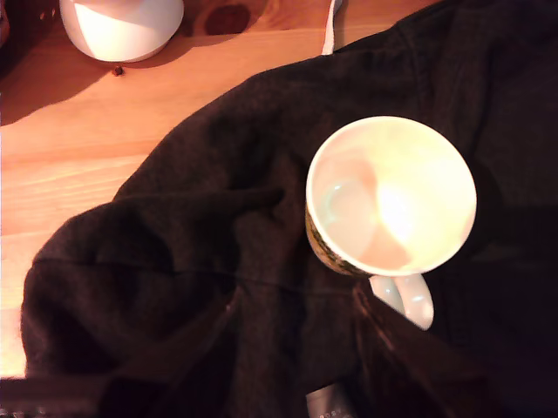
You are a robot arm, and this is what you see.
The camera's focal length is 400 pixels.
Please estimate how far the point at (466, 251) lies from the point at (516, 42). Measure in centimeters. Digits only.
16.4
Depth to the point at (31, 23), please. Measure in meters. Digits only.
0.297
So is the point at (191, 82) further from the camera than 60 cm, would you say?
No
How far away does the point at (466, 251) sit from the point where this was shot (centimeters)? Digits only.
26.6
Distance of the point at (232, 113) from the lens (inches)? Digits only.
9.7
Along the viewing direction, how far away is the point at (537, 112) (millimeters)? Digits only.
294
